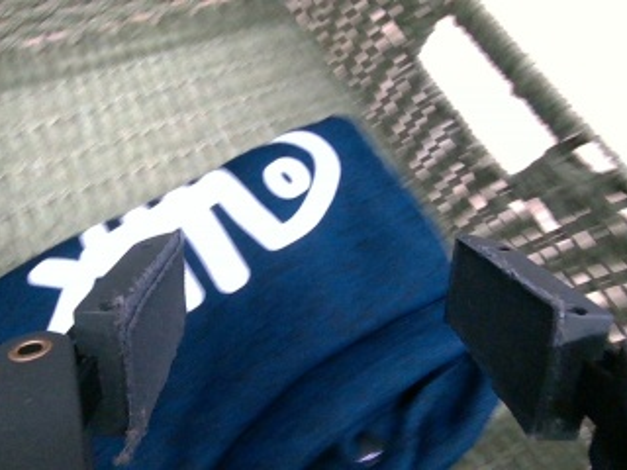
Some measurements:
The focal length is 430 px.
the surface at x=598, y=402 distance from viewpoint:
69 mm.
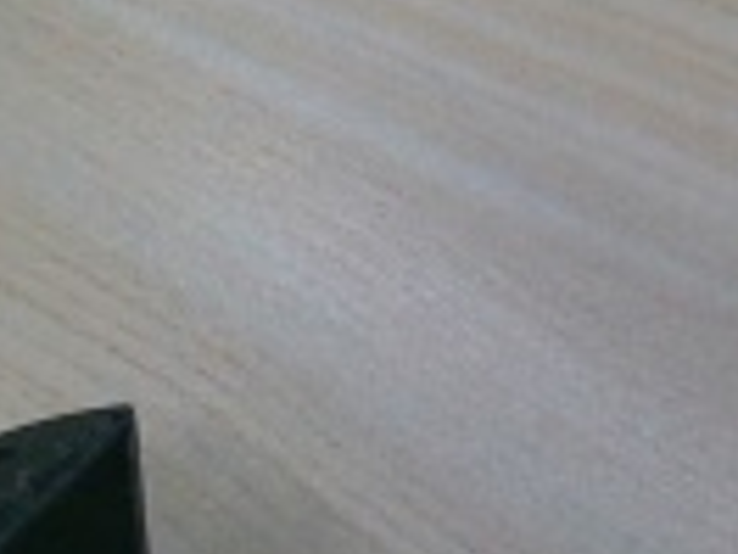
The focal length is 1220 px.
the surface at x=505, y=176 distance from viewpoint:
123 mm.
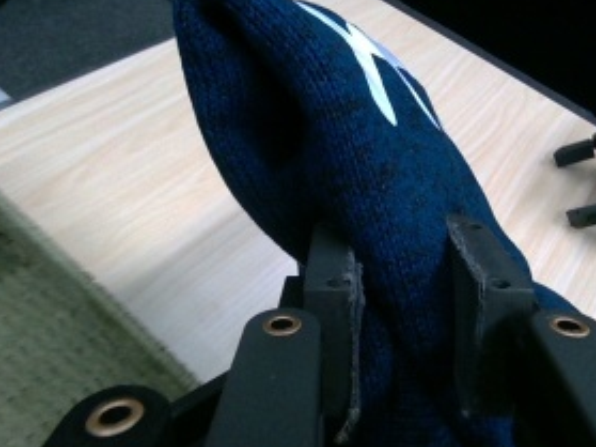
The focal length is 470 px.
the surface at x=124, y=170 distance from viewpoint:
430 mm.
